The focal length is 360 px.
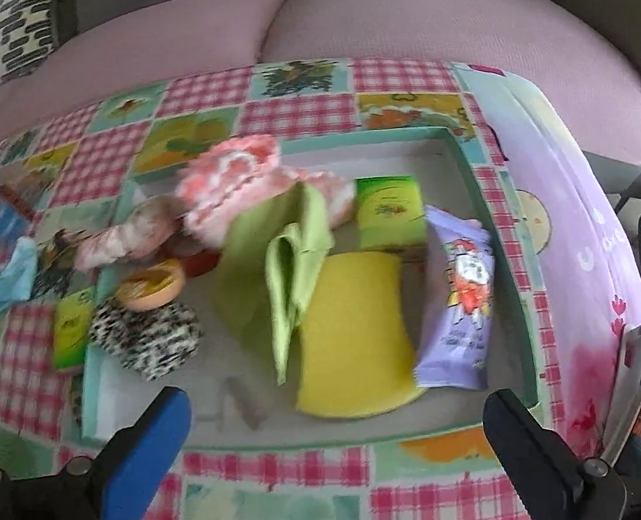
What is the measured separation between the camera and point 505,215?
26.3cm

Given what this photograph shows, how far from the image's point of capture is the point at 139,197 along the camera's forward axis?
0.312 metres

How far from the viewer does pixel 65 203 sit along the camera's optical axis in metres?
0.341

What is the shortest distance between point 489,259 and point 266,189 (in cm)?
15.9

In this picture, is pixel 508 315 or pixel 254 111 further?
pixel 254 111

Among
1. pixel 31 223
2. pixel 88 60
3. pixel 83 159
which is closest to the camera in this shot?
pixel 31 223

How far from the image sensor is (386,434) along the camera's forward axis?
19.6cm

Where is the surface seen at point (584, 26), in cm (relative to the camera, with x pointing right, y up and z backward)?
(56.9, 53.7, -50.4)

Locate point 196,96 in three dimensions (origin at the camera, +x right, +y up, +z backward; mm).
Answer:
(-158, 210, -405)

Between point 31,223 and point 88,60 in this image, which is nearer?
point 31,223

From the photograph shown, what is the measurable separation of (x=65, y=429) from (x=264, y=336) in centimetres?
19.5

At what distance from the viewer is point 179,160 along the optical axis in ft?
1.129

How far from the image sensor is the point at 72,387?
0.234m

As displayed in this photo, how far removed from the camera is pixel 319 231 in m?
0.223

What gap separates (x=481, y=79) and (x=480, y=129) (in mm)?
117

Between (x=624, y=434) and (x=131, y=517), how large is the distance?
0.882 feet

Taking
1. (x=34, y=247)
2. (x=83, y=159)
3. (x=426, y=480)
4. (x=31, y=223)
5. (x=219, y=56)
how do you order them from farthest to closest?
1. (x=219, y=56)
2. (x=83, y=159)
3. (x=31, y=223)
4. (x=34, y=247)
5. (x=426, y=480)

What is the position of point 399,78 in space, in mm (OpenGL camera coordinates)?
(90, 217, -380)

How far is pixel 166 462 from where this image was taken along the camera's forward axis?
8.4 centimetres

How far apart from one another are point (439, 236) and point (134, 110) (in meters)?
0.431

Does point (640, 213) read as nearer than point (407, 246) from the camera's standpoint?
No

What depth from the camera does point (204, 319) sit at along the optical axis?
24.8cm

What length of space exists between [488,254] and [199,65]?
19.54 inches
